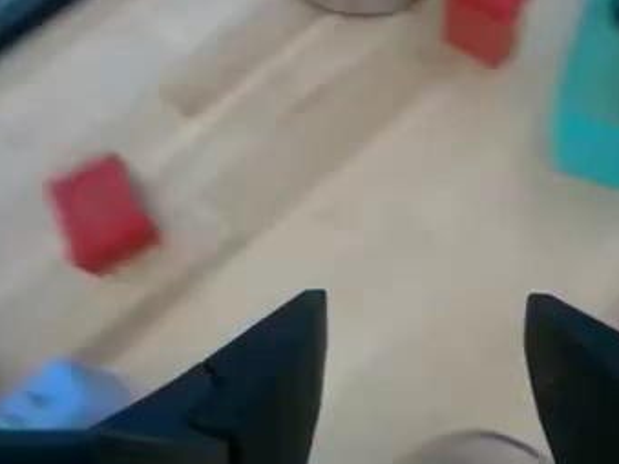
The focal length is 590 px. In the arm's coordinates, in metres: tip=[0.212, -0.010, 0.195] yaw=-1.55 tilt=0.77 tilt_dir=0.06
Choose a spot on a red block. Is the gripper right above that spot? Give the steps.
Red block: at (104, 225)
Going straight down, the gripper lands at: (406, 421)
Error right in the image ≈ -0.167 m
Error up in the image ≈ 0.103 m
Image right, in the arm's axes = (cos(yaw), sin(yaw)) = (cos(-1.55), sin(-1.55)) = (0.021, -1.000)
Image up, in the arm's axes = (-sin(yaw), cos(yaw)) = (1.000, 0.021)
Move = error right * image right + error up * image up = -0.167 * (0.021, -1.000) + 0.103 * (1.000, 0.021) = (0.099, 0.169) m
Target = tip + move = (0.212, -0.010) + (0.099, 0.169) = (0.311, 0.159) m
Length of the move = sqrt(0.099^2 + 0.169^2) = 0.196 m
Lined up (within 0.02 m)? 0.196 >= 0.02, so no
